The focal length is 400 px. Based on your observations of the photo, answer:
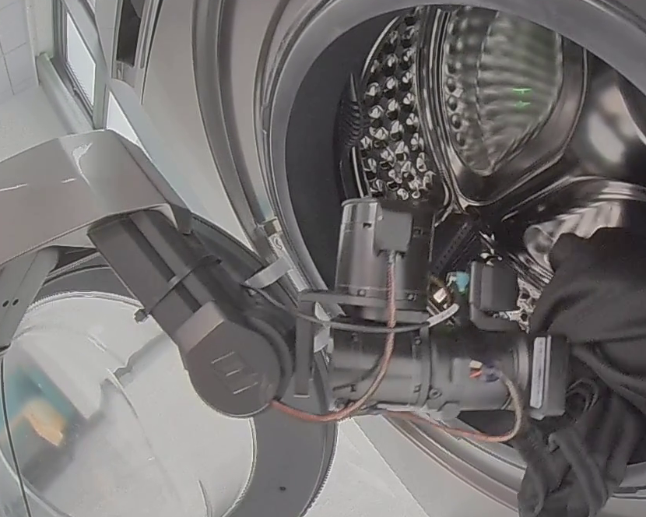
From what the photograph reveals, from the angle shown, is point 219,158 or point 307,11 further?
point 219,158

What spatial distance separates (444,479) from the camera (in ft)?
1.259

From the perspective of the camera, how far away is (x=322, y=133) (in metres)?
0.276

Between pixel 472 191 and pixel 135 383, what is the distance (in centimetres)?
46.4

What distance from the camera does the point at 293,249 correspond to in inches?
13.04

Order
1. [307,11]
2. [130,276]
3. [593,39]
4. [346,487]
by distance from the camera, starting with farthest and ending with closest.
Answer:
[346,487], [130,276], [307,11], [593,39]

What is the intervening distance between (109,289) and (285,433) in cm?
21.4

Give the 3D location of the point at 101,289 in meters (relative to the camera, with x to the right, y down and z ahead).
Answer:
(-0.202, 0.021, 0.357)

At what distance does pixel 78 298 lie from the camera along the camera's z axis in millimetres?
362

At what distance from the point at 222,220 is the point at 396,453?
336 mm

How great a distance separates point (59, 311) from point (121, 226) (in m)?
0.218

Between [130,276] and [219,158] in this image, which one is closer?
[130,276]

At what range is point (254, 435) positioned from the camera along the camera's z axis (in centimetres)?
38.0

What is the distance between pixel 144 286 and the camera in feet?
0.708

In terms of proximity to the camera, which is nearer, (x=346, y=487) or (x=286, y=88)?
(x=286, y=88)

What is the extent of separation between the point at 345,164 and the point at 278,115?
89 millimetres

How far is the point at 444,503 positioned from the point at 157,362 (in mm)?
390

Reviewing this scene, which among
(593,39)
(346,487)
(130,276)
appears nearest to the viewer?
(593,39)

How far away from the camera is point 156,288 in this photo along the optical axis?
21.5 cm

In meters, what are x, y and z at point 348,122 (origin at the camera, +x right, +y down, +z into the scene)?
(0.015, -0.096, 0.286)

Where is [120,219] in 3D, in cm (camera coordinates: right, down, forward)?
(-10.9, -2.4, 21.7)

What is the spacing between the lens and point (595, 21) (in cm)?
9.3

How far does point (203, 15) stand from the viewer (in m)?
0.243
